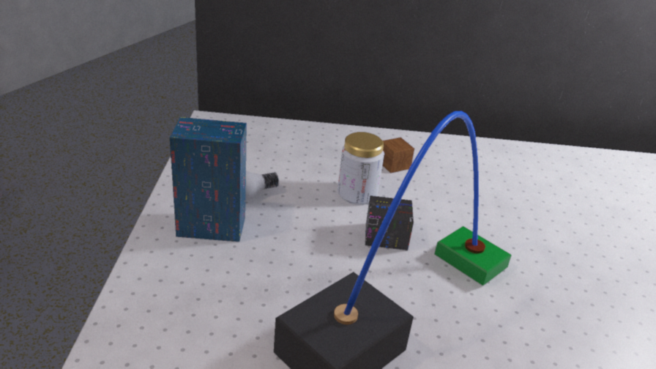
how far is the jar near (x=360, y=167) from the cube near (x=397, y=154) in real life Roughly 139 mm.
Can you tell if the jar near (x=360, y=167) is closer to the camera than point (x=369, y=321)? No.
distance the box near (x=397, y=225) and point (x=339, y=3) Roughly 520 mm.
Give me the depth of the box near (x=397, y=225). Roughly 868 mm.
Could you tell me how far apart point (x=223, y=205) and point (x=132, y=280) really are? Roughly 156 mm.
Which lies at a shorter distance from the camera: the cube near (x=397, y=154) or point (x=132, y=280)? Point (x=132, y=280).
I want the depth gap: how far behind point (x=223, y=205) is point (x=499, y=116)? Roughly 452 mm.
What distance is point (x=339, y=3) from the camera at? Roughly 1171 mm.
